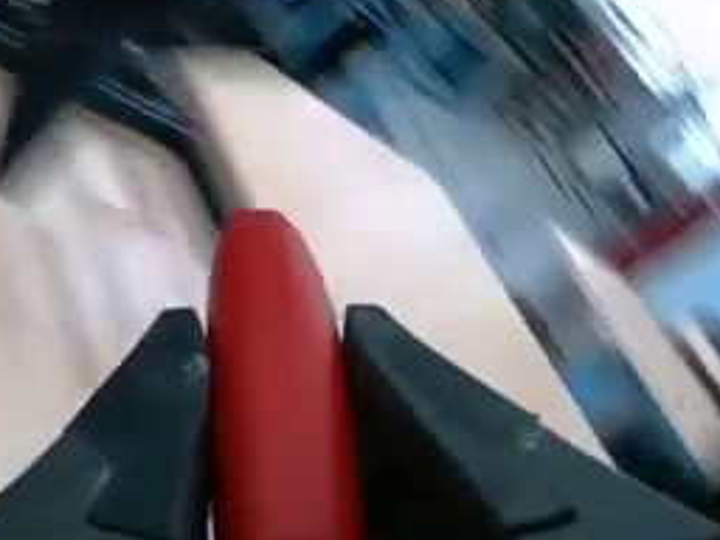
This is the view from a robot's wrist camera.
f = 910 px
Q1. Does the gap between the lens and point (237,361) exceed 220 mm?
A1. no

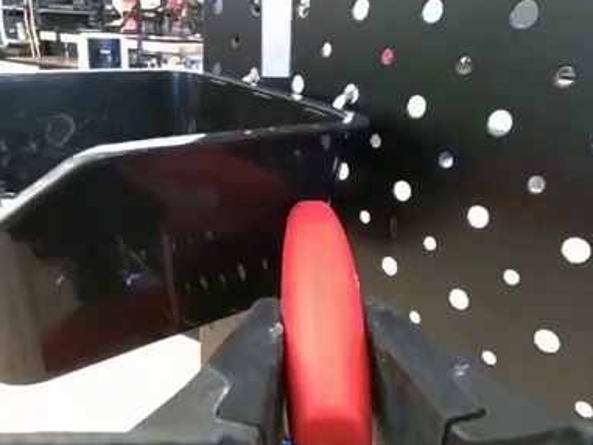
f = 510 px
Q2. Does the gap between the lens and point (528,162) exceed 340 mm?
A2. no

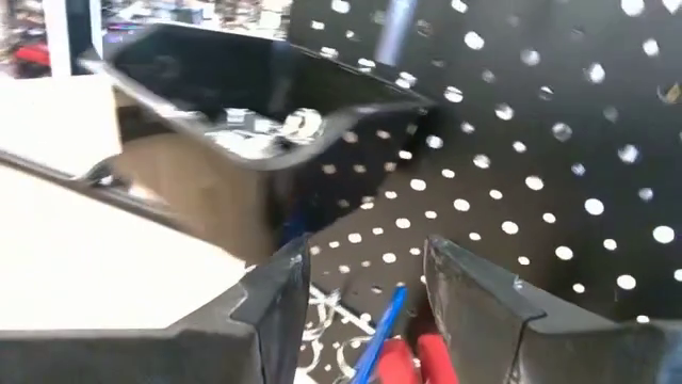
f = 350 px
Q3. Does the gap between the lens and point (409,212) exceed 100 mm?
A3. yes

